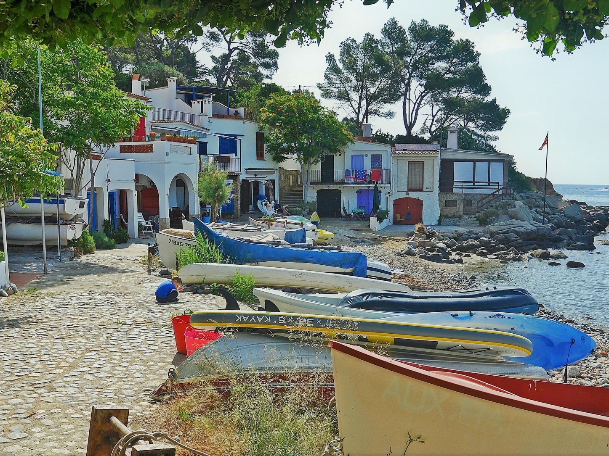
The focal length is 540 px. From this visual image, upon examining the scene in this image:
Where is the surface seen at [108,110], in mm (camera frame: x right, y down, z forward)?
(-6700, -4035, 19009)

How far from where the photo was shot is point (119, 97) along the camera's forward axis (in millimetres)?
19753

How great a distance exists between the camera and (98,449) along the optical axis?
437cm

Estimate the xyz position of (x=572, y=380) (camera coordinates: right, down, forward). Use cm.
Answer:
(528, 301, 1039)

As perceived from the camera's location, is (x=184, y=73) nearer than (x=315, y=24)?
No

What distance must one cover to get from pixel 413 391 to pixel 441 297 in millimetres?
6545

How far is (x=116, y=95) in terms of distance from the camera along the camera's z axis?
769 inches

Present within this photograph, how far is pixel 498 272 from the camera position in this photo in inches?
999

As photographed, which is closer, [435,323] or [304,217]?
[435,323]

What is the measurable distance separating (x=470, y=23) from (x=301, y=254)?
12.3 m

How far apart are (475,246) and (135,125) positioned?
20582mm

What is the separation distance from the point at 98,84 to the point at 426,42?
3593cm

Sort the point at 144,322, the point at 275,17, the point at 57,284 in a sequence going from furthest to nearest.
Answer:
the point at 57,284 > the point at 144,322 > the point at 275,17

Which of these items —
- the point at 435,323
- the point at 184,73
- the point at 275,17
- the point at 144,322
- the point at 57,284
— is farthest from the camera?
the point at 184,73

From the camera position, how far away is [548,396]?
4910mm

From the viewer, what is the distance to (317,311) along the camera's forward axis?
29.9ft

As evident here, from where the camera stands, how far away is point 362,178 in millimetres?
40193

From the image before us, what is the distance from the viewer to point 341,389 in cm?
445

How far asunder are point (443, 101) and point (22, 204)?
144ft

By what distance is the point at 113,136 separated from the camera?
19.2 m

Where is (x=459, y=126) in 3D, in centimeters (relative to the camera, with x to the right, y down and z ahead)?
(1484, -975, 5105)

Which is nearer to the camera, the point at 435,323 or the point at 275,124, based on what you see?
the point at 435,323

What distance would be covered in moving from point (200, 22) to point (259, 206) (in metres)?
30.1
